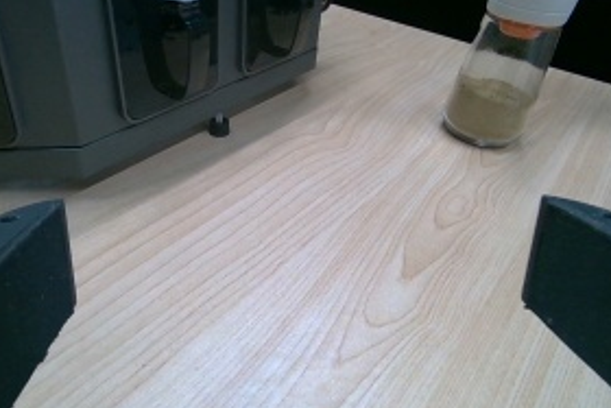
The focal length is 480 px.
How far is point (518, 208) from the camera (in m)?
0.334
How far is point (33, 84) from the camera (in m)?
0.261
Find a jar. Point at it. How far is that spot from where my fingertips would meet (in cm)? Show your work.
Where the fingertips would meet: pixel (287, 217), depth ≈ 11.4 cm
Jar: pixel (513, 49), depth ≈ 35.5 cm
Ahead = object depth - fingertip depth = 35.5 - 11.4 = 24.1 cm
Right of the fingertips ≈ 19.2 cm
Down from the fingertips ≈ -11.1 cm
Straight-line distance = √(ahead² + right² + down²) = √(24.1² + 19.2² + (-11.1)²) = 32.8 cm
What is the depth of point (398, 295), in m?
0.261
